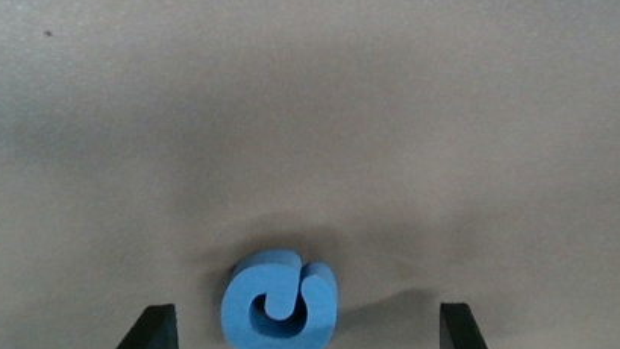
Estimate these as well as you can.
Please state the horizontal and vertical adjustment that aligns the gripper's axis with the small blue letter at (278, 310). Left 0.8 cm, up 0.6 cm
